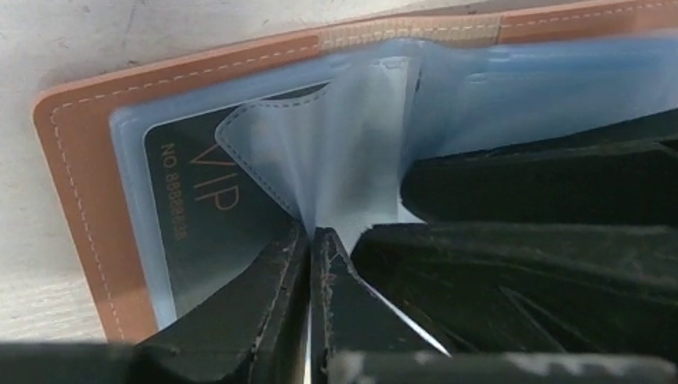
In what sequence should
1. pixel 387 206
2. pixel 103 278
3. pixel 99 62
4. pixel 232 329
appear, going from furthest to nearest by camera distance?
pixel 387 206 → pixel 103 278 → pixel 99 62 → pixel 232 329

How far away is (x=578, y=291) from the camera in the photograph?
0.356 feet

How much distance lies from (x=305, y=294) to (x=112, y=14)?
0.213 ft

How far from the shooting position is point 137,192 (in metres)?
0.127

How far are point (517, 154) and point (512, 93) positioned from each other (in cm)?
1.7

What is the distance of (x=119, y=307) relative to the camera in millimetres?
146

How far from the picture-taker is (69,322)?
149mm

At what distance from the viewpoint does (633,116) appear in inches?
6.41

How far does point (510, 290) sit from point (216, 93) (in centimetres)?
7.0

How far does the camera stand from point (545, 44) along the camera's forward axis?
150mm

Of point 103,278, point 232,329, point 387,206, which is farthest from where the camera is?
point 387,206

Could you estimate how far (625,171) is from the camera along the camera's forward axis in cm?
13.1

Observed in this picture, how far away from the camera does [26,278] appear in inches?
5.36

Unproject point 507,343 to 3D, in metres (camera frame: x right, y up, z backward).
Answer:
(0.035, -0.031, -0.127)

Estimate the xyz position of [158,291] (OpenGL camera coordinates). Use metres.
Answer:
(-0.043, -0.023, -0.145)

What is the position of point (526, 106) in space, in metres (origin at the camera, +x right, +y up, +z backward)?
(0.047, 0.022, -0.154)

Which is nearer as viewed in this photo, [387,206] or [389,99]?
[389,99]

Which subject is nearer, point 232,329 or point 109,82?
point 232,329

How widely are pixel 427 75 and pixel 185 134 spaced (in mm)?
57

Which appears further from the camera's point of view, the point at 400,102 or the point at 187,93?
the point at 400,102

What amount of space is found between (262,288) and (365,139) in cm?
5.8

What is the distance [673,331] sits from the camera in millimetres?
100
